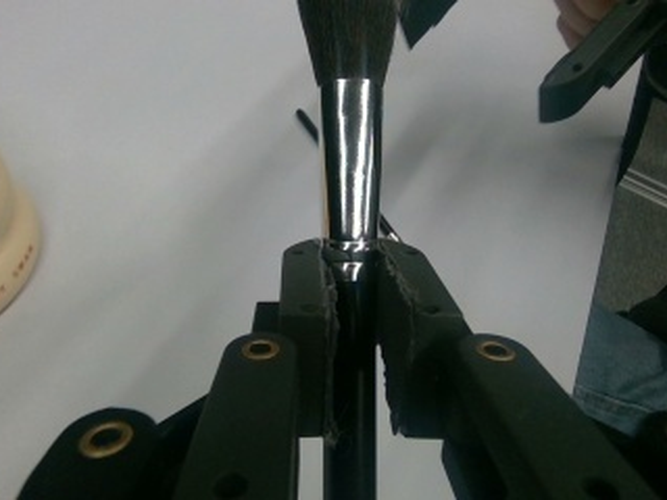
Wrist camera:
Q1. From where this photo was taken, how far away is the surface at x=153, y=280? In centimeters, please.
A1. Depth: 23.6 centimeters.

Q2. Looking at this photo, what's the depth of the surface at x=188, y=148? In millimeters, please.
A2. Looks like 286 millimeters.

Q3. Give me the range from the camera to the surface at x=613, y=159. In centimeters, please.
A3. Maybe 34.9 centimeters.

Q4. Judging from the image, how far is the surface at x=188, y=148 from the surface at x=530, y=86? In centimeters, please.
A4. That's roughly 28.2 centimeters.

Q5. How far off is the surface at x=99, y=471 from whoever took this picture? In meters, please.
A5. Estimated at 0.051 meters.

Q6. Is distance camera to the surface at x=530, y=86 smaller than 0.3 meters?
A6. nope

